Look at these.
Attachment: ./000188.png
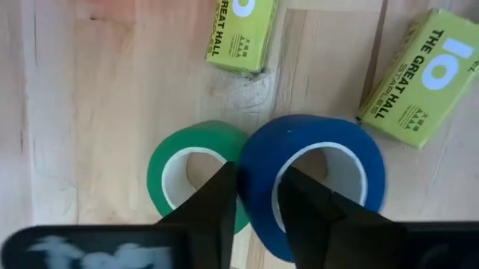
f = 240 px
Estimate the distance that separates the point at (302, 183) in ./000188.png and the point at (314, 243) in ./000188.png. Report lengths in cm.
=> 2.0 centimetres
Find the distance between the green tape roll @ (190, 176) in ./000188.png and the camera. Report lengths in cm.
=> 15.1 centimetres
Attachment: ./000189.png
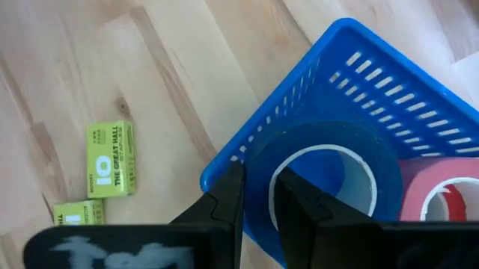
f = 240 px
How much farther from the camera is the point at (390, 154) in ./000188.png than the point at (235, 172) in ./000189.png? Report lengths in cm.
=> 2.8 centimetres
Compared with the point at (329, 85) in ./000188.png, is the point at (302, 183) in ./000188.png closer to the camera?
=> Yes
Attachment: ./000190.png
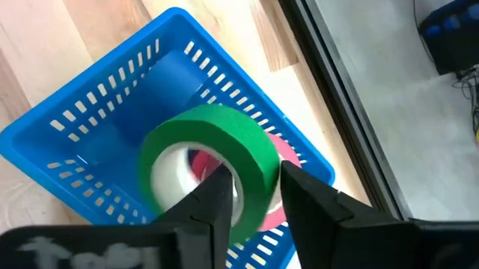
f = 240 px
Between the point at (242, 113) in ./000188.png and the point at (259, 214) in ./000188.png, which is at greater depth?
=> The point at (242, 113) in ./000188.png
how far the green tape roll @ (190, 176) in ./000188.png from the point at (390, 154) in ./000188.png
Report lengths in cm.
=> 11.2 centimetres
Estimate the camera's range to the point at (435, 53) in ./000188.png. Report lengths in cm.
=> 9.8 centimetres
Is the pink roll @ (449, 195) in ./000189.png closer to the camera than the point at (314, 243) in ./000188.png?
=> No
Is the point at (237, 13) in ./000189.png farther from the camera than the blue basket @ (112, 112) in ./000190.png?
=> Yes
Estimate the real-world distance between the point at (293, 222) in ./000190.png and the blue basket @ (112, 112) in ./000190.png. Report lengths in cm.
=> 13.1 centimetres
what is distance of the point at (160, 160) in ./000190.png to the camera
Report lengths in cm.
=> 11.2 centimetres
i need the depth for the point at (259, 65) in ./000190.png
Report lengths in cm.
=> 23.5 centimetres
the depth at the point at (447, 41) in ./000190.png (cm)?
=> 191.1 centimetres
